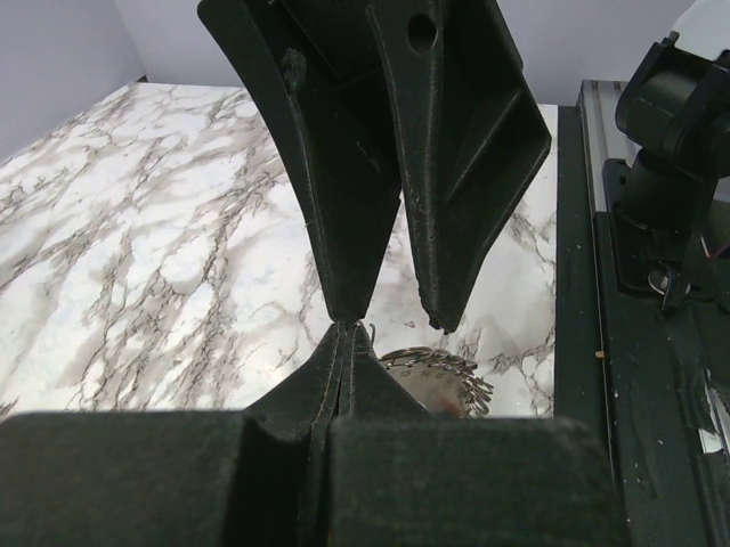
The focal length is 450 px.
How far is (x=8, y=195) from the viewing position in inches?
21.08

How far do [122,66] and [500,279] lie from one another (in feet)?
2.483

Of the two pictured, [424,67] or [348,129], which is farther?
[348,129]

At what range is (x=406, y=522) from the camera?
0.029m

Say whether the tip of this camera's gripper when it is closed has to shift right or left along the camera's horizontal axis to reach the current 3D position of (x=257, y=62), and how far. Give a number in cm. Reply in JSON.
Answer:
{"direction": "left", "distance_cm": 3.0}

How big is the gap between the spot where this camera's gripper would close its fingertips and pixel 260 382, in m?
0.198

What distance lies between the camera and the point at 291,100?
0.146 m

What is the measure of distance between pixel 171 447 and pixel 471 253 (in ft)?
0.380

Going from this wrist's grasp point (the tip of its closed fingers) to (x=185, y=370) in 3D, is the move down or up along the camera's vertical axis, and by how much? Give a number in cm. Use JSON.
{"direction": "down", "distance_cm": 5.1}

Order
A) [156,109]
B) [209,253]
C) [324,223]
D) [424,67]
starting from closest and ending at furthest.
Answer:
[424,67], [324,223], [209,253], [156,109]

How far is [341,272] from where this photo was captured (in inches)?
5.99

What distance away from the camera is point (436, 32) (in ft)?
0.373

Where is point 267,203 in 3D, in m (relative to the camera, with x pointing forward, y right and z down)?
(0.483, -0.109, -0.082)

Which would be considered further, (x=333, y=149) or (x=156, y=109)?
(x=156, y=109)

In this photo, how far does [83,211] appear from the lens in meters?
0.500

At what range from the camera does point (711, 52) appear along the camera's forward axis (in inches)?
11.67

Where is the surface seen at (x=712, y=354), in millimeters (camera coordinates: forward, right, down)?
(311, 243, 54)

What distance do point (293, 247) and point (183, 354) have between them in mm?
141

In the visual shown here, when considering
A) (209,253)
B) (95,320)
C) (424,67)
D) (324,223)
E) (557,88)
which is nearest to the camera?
(424,67)

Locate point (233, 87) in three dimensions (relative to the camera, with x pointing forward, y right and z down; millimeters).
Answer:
(784, -238, -339)

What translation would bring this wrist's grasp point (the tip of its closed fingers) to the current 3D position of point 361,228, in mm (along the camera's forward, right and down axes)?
(13, 4, -37)

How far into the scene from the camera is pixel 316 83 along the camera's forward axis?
15.2cm

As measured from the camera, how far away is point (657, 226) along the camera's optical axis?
1.268ft

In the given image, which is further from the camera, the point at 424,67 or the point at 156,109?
the point at 156,109

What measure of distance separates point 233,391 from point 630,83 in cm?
38.0

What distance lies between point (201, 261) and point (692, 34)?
429 mm

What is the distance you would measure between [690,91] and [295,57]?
300 millimetres
